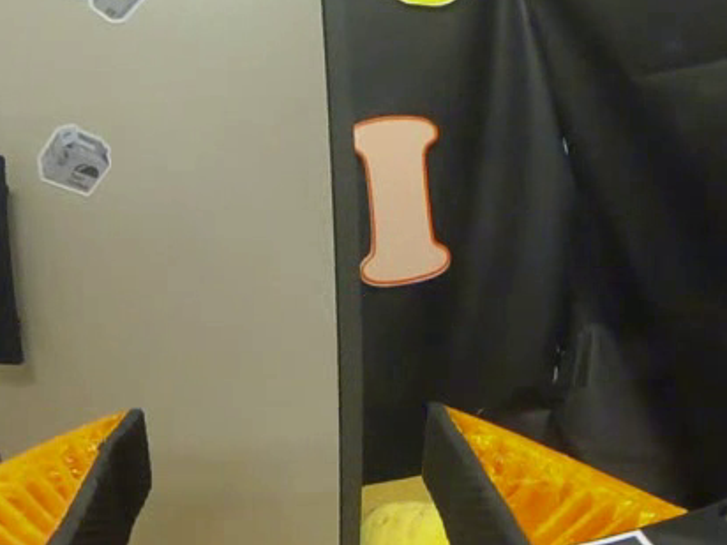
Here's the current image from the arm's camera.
Operator: When you look at this photo, can you tell me which of the two, pixel x=449, y=353 or pixel x=108, y=161, is positioned farther away from the camera that took it?
Robot: pixel x=449, y=353
Operator: Which is at less depth: pixel x=410, y=528 or pixel x=242, y=201?
Robot: pixel x=242, y=201
Operator: Estimate how far from the lens pixel x=166, y=367 is. Roughly is fine.
Robot: 39 cm
Operator: Depth reading at pixel x=567, y=276? Roughly is fine.
Robot: 93 cm
Operator: Estimate depth: pixel x=253, y=152. Roughly is fine.
Robot: 37 cm
Operator: How much distance lies between pixel x=253, y=152 and pixel x=108, y=161, point to point? Roughly is fine.
Robot: 10 cm
